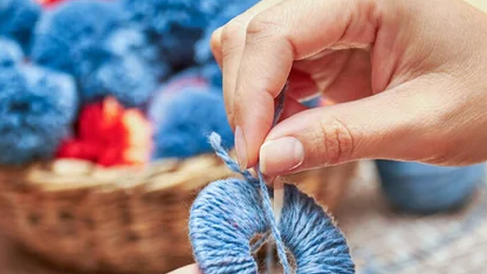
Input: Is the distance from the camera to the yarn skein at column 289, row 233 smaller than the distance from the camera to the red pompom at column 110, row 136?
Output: yes
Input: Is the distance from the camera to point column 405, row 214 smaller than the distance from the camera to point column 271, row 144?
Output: no
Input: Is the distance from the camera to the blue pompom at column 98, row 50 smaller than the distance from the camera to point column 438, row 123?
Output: no
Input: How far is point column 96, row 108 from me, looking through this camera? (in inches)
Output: roughly 21.5 inches
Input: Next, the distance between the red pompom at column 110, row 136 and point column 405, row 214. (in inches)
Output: roughly 6.4 inches
